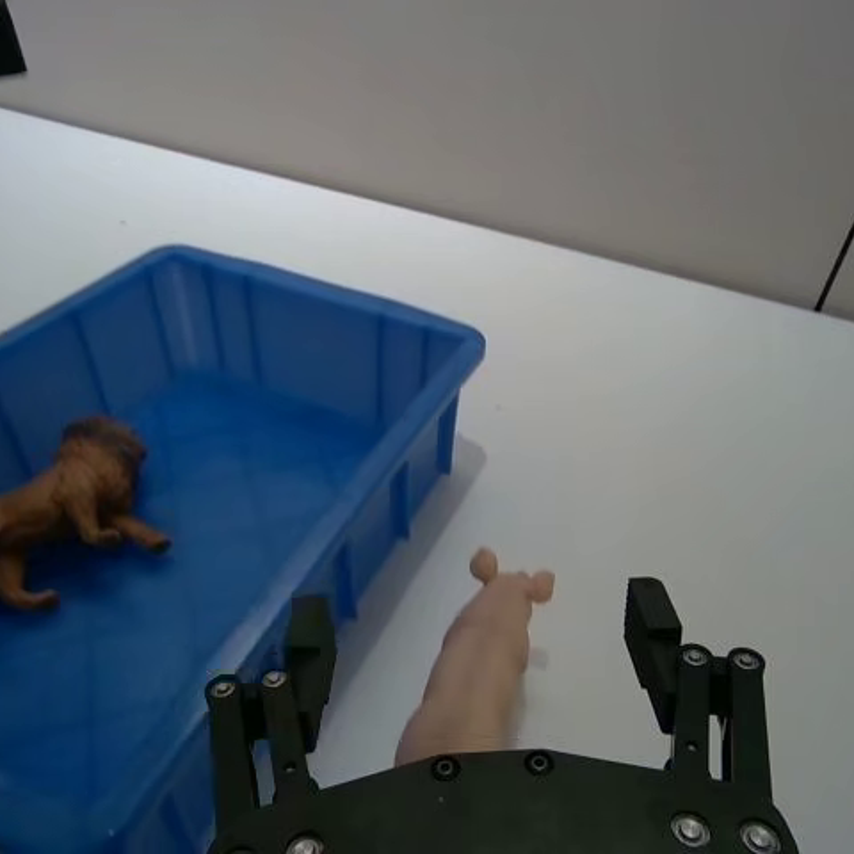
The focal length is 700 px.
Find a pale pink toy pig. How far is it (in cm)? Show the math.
Position in the image: (465, 716)
Opposite edges: (439, 654), (519, 686)
Size in the image = √((519 - 439)² + (686 - 654)²) = 86 px
Real size ≈ 2.7 cm
Depth = focal length × real size / size in the image = 700 × 2.7 / 86 = 22.0 cm
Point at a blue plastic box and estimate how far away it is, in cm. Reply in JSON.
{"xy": [290, 399], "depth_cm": 38.1}
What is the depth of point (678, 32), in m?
0.448
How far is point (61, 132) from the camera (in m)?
0.661
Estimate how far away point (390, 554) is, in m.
0.310
